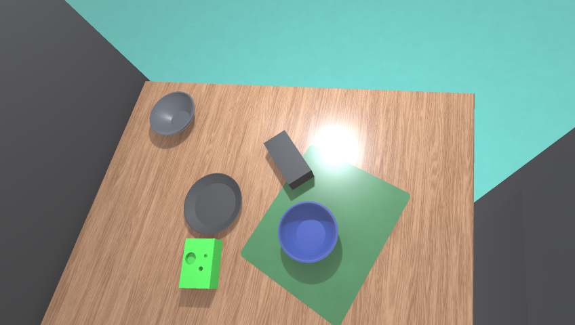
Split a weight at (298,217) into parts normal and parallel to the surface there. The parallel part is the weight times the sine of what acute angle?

44 degrees

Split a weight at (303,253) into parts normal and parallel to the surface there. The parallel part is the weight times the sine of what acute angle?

45 degrees

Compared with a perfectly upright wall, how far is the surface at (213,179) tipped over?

56 degrees

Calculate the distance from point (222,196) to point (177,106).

28.1 cm

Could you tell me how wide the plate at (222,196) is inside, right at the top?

13.1 cm

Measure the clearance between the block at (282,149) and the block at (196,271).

17.9 cm

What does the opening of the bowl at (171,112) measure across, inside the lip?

11.5 cm

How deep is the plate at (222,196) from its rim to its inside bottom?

1.3 cm

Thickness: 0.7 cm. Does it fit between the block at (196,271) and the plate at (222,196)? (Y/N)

Y

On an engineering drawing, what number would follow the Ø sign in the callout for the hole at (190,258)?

2.3 cm

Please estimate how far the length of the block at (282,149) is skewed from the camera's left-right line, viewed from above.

60 degrees

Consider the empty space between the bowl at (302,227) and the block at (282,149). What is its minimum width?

4.2 cm

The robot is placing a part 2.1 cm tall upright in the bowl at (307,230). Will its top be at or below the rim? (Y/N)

Y

